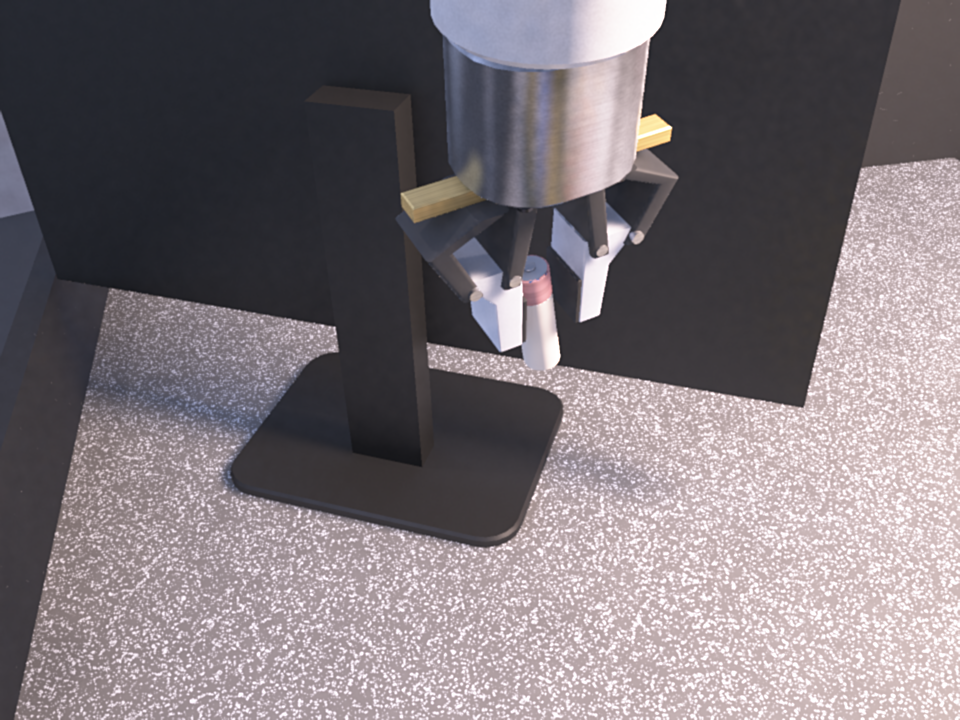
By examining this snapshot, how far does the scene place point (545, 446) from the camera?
70.4 cm

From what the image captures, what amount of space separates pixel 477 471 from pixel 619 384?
160mm

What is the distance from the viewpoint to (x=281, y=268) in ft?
2.15

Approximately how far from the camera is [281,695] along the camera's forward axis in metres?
0.55

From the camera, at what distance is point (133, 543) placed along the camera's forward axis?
65.0 centimetres

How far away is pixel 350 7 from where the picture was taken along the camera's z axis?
52.8 centimetres

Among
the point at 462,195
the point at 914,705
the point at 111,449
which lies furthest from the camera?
the point at 111,449

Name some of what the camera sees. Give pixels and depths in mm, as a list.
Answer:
- monitor (230, 219): 643 mm

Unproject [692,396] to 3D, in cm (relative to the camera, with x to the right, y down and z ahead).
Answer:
(17.0, 2.9, 76.3)

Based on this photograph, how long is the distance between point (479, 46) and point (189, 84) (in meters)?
0.39

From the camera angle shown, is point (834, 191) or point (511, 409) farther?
point (511, 409)

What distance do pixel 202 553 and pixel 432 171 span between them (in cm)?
29.9

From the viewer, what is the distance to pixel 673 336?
589mm

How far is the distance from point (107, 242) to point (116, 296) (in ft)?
0.73

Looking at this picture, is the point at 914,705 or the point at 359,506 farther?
the point at 359,506

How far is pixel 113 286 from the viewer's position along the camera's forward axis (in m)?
0.72

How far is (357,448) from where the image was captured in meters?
0.70

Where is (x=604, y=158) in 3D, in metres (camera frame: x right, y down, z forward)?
(0.038, -0.061, 0.288)
